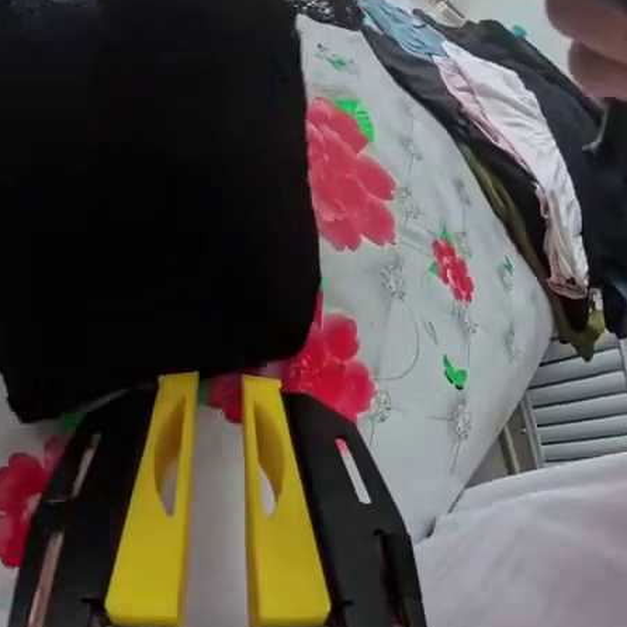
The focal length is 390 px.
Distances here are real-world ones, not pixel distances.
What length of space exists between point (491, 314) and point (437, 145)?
316 millimetres

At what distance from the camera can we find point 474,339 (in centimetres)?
50.4

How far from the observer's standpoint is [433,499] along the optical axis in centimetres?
35.8

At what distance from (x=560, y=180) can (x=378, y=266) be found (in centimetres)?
62.0

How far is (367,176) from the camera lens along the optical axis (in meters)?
0.464

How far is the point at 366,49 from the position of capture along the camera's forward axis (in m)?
0.671

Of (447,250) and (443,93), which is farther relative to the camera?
(443,93)

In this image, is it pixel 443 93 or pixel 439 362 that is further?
pixel 443 93

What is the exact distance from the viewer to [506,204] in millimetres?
759

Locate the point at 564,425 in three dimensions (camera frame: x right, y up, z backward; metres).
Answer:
(1.637, -0.628, -2.231)

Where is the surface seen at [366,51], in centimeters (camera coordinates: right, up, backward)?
(11.8, 49.0, -66.9)

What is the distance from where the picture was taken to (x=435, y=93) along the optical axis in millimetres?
739

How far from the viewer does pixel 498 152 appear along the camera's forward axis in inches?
29.47

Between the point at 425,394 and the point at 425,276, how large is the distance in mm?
147

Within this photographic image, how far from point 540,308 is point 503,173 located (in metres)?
0.274

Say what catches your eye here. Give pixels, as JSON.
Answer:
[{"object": "folded black mesh skirt", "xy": [138, 156]}]

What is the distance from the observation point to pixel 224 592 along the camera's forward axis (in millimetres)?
200

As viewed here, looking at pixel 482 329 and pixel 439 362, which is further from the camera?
pixel 482 329
